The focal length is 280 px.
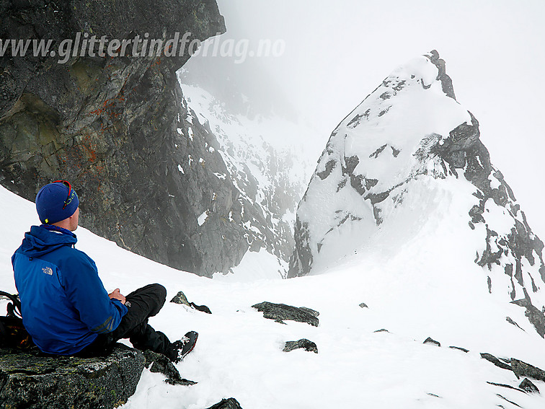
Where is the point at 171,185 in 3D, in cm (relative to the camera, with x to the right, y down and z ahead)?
(-1111, -206, 3170)

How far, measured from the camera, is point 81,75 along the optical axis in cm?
1751

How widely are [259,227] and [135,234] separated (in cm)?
3678

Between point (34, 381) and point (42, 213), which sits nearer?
point (34, 381)

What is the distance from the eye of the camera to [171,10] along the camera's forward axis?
67.5ft

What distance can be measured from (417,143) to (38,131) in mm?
31225

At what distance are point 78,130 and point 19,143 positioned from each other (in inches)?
126

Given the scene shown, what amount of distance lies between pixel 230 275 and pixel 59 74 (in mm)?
38585

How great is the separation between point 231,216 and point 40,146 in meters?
35.6

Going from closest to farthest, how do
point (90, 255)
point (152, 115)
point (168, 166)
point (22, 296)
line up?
1. point (22, 296)
2. point (90, 255)
3. point (152, 115)
4. point (168, 166)

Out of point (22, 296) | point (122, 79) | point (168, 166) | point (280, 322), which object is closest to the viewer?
point (22, 296)

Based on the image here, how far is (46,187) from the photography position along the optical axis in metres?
2.53

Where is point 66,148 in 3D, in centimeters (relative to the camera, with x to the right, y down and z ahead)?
(-1347, -368, 1886)

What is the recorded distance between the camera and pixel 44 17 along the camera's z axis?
49.6 feet

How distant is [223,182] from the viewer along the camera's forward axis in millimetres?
48926

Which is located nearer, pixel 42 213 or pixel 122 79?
pixel 42 213

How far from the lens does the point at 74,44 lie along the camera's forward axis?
53.0 ft

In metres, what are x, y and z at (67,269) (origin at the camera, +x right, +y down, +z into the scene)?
(-1.72, 0.55, 2.41)

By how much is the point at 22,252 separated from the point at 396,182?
29601 millimetres

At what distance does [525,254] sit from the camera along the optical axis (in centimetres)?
2866

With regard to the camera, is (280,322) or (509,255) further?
(509,255)

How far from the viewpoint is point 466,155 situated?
96.8 feet

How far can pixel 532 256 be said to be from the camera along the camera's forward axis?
29.6 meters
